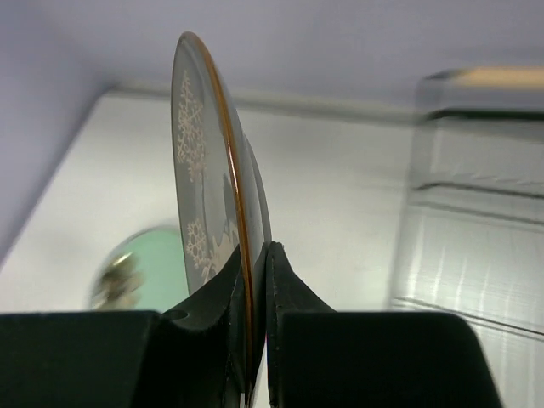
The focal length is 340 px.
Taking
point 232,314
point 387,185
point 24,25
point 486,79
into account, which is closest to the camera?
point 232,314

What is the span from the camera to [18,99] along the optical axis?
24.74 inches

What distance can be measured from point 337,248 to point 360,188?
10.1cm

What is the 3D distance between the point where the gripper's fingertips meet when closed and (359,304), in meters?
0.34

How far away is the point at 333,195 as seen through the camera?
1.693 feet

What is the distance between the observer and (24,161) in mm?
662

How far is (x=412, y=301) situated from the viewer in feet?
1.41

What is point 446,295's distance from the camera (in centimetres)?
42.1

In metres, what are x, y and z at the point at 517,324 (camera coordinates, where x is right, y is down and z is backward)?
(0.286, 0.138, -0.390)

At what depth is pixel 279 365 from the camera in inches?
1.23

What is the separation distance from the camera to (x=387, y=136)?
53.4 centimetres

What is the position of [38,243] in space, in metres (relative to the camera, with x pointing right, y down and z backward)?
(-0.439, 0.069, -0.621)

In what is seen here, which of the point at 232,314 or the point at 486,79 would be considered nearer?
the point at 232,314

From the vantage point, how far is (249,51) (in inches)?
21.95

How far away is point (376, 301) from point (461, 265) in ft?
0.39

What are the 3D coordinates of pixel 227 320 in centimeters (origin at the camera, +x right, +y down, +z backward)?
(-1.0, 2.3, -6.9)

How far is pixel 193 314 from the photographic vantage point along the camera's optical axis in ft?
0.24

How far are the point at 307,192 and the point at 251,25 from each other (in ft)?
0.88

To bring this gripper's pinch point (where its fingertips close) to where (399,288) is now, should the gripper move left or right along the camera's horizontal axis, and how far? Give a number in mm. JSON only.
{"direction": "right", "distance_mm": 171}

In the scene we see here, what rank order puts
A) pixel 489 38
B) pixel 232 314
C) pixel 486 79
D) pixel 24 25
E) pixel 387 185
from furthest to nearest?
pixel 24 25 → pixel 387 185 → pixel 489 38 → pixel 486 79 → pixel 232 314

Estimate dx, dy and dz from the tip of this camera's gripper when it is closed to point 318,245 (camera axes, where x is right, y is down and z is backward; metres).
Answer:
(0.070, 0.037, -0.341)

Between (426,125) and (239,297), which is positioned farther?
(426,125)

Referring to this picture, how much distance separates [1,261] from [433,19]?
824 millimetres

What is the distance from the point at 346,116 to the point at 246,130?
17.9 centimetres

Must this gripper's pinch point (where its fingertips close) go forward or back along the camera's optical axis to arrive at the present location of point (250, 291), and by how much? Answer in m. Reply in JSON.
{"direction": "back", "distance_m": 0.056}

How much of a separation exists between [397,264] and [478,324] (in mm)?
114
